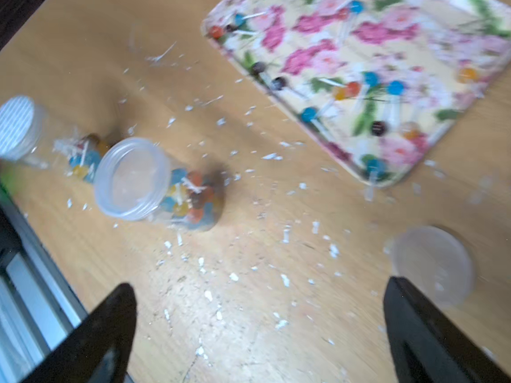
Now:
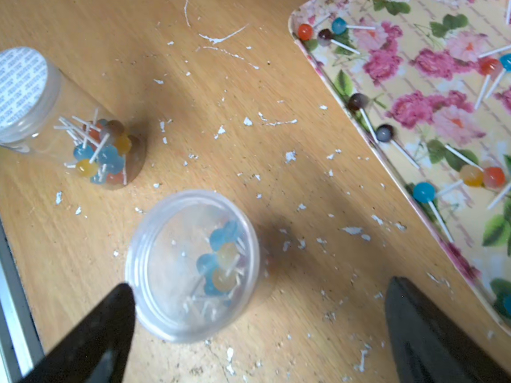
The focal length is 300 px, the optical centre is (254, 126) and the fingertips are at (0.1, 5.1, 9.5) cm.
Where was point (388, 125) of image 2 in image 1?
[280, 77]
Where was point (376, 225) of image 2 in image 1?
[284, 147]
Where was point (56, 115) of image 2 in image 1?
[50, 138]
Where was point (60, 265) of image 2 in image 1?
[81, 246]
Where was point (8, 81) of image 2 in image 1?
[10, 119]
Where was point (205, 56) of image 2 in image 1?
[151, 72]
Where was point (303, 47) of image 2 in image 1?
[215, 42]
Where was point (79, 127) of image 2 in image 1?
[69, 144]
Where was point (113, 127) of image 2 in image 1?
[92, 138]
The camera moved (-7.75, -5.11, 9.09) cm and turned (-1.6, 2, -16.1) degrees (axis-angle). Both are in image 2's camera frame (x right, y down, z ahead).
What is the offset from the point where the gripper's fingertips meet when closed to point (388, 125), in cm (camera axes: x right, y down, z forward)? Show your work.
Match in image 1: (280, 77)
Lens distortion: small
Corrected for the turn = (280, 77) rotated by (1.6, -2, 16.1) degrees = (283, 76)
Disparity in x = 283 − 388 = -105 px
Pixels from centre = 283 − 254 = 29 px
Depth = (focal length × move right − pixels from centre × move ahead) / disparity = (300 × (-7.75) − 29 × 9.09) / (-105) = (-2325 − 263.61) / (-105) = -2588.61 / (-105) = 24.7 cm
Right of the camera = (x − centre x) × depth / focal length = (388 − 254) × 24.7 / 300 = 11.0 cm
Down from the camera = (y − centre y) × depth / focal length = (125 − 126) × 24.7 / 300 = -0.1 cm
Offset = (right, down, depth) − fingertips = (11.0, -0.1, 24.7) − (0.1, 5.1, 9.5) = (10.9, -5.2, 15.2) cm
Between the fingers? no
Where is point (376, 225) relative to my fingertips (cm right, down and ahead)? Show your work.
Match in image 1: (284, 147)
Lens distortion: small
Corrected for the turn = (284, 147) rotated by (1.6, -2, 16.1) degrees = (268, 145)
Disparity in x = 268 − 376 = -108 px
Pixels from centre = 268 − 254 = 14 px
Depth = (focal length × move right − pixels from centre × move ahead) / disparity = (300 × (-7.75) − 14 × 9.09) / (-108) = (-2325 − 127.26) / (-108) = -2452.26 / (-108) = 22.7 cm
Right of the camera ≈ 9.2 cm
Down from the camera ≈ 7.0 cm
Offset = (right, down, depth) − fingertips = (9.2, 7.0, 22.7) − (0.1, 5.1, 9.5) = (9.1, 1.9, 13.2) cm
Between the fingers? no
